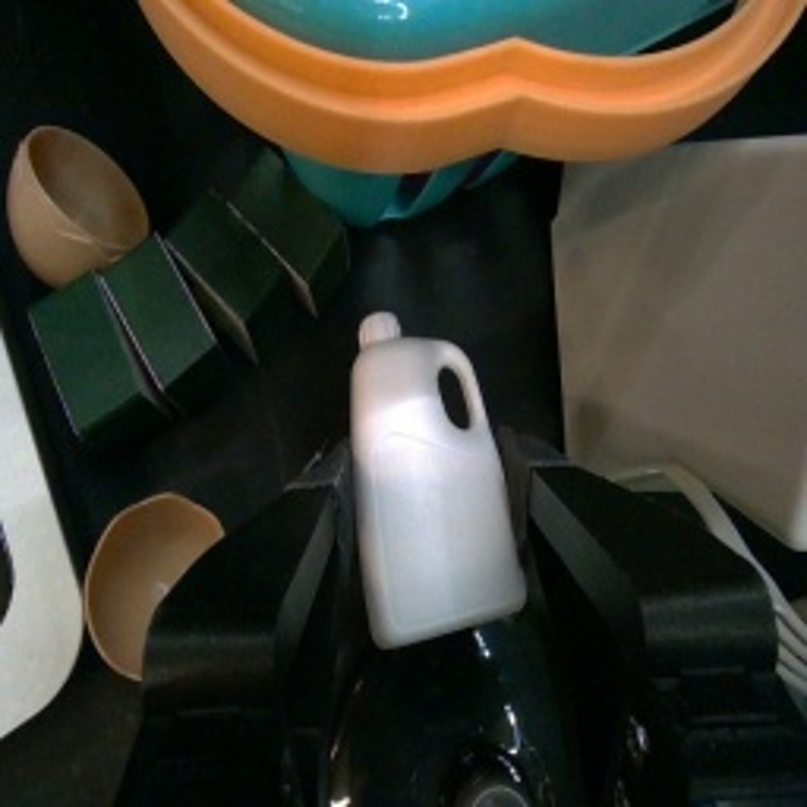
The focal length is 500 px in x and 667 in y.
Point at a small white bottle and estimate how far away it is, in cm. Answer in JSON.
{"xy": [439, 553], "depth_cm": 11.9}
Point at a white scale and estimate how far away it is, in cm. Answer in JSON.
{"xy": [42, 622], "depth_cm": 13.9}
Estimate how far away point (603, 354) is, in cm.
18.3
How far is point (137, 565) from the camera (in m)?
0.16
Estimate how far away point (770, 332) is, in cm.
12.1
